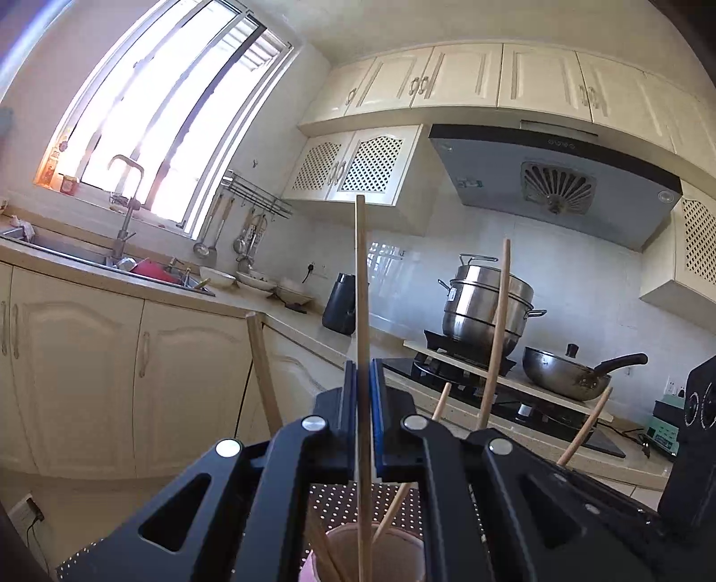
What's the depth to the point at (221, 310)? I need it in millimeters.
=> ~769 millimeters
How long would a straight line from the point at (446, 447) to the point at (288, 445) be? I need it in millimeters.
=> ~45 millimeters
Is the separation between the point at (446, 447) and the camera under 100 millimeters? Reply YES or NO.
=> YES
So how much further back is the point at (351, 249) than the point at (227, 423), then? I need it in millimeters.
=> ~668 millimeters
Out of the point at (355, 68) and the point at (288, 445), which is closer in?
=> the point at (288, 445)
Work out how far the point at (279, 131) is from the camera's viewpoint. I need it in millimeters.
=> ~1300 millimeters
